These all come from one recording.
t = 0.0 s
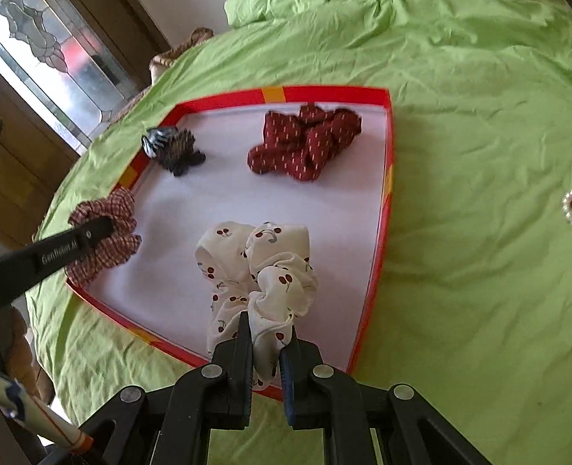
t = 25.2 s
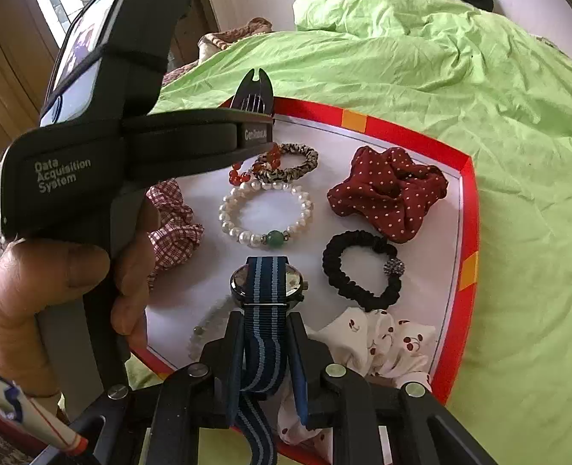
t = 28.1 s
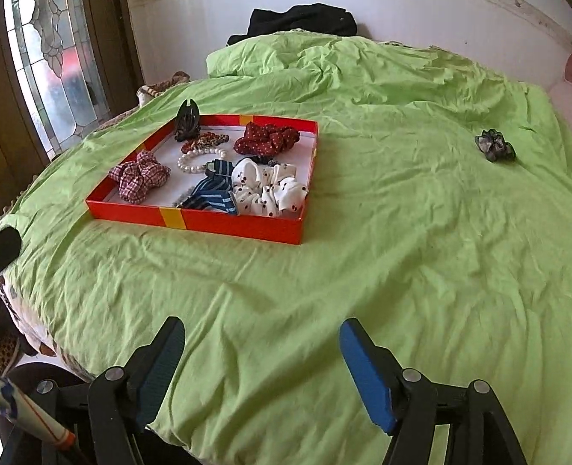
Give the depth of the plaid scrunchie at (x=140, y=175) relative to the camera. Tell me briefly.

Estimated at 29.3cm.

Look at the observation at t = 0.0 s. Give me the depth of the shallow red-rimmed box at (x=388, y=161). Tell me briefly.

Its depth is about 18.0cm.

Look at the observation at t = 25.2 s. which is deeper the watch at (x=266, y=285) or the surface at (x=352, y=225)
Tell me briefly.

That's the surface at (x=352, y=225).

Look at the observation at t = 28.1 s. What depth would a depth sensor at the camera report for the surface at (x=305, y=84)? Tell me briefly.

I'd estimate 58.0cm.

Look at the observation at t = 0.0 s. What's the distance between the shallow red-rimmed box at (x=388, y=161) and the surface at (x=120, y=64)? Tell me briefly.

Estimated: 107.1cm.

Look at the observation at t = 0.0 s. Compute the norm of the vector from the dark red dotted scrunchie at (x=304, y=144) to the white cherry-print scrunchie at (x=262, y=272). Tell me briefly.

Somewhere around 11.8cm.

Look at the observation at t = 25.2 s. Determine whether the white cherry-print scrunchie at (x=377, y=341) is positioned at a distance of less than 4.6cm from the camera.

no

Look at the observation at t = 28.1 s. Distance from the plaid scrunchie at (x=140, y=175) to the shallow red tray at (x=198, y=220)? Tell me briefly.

I get 12.8cm.

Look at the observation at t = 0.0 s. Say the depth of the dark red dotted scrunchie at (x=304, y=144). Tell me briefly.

The depth is 19.3cm.

